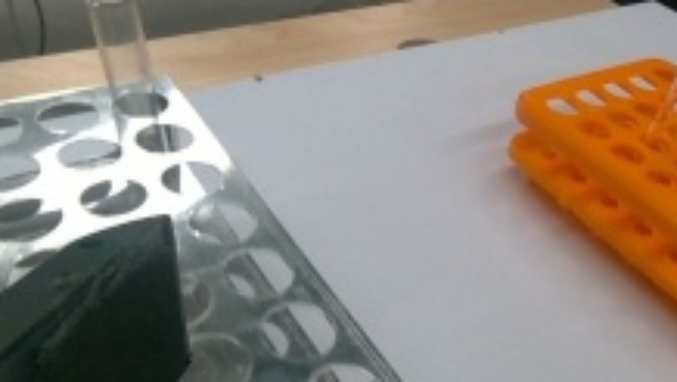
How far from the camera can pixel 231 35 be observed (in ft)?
1.66

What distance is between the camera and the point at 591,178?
0.31 metres

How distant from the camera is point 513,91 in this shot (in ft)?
1.43

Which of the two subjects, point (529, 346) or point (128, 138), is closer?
point (128, 138)

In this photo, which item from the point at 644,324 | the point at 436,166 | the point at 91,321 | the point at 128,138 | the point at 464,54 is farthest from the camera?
the point at 464,54

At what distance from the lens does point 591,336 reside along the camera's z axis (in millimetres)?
276

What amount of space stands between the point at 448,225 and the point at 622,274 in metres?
0.09

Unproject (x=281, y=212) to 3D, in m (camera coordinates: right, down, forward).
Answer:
(-0.025, 0.011, 0.324)

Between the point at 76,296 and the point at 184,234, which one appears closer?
the point at 76,296

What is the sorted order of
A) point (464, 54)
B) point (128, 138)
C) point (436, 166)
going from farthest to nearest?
point (464, 54) → point (436, 166) → point (128, 138)

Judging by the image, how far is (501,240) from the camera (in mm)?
321

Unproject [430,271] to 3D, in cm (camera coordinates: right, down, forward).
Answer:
(4.2, 3.7, 30.1)

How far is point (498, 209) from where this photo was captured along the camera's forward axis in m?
0.34

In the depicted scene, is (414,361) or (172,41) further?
(172,41)

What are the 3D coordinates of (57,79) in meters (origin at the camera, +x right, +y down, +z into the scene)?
(-0.165, -0.066, 0.437)

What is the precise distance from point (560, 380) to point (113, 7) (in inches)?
8.19

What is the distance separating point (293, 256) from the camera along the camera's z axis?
19.8cm

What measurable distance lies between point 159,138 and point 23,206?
48 mm

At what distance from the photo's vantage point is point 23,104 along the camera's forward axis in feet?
0.81

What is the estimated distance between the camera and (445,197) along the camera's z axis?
34.4 cm

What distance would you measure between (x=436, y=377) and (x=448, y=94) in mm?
218

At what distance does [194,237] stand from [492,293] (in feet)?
0.48

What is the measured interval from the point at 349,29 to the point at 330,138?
0.18 m
